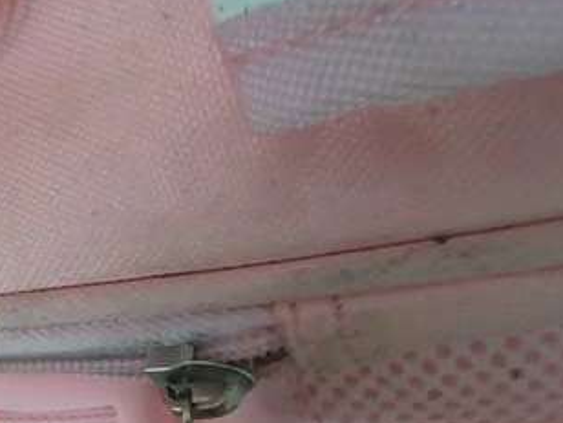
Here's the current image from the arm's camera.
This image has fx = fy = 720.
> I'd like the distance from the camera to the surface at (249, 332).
11.5 cm or so.
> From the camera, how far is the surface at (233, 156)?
About 11.3 cm from the camera.
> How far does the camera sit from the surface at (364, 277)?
Close to 11.0 cm.
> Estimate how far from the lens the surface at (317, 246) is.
I'd say 11.3 cm.
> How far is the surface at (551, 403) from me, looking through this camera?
11.0 cm.
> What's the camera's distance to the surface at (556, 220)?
About 10.7 cm.
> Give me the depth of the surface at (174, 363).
11.4 cm or so.
